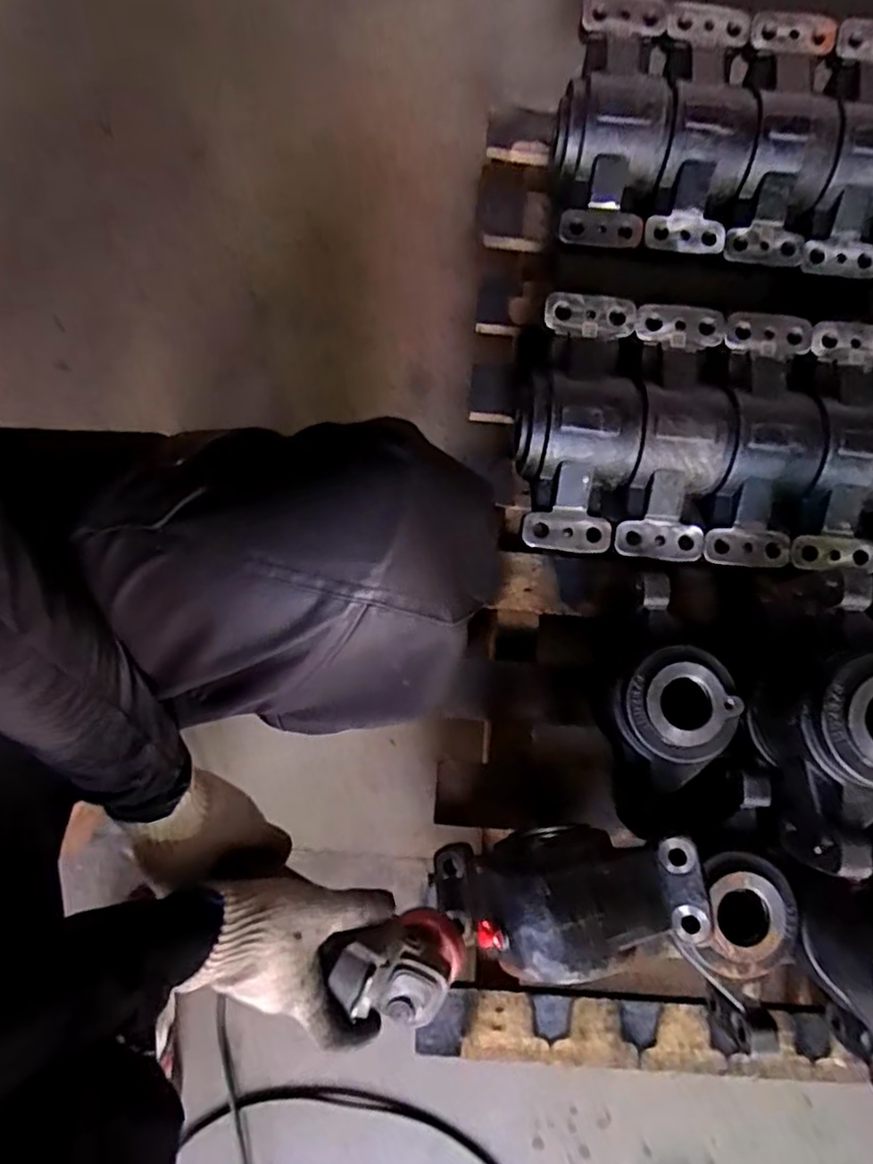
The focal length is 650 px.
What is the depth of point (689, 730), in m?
0.559
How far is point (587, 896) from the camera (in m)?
0.513
